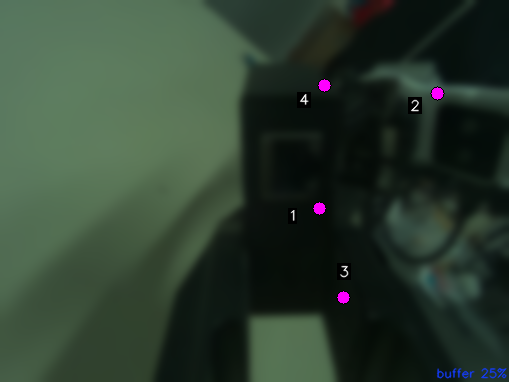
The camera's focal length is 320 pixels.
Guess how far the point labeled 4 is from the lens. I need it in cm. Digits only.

7.5

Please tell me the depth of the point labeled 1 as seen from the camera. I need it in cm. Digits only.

7.3

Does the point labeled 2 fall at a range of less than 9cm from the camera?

no

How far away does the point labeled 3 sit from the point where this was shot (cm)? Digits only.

6.8

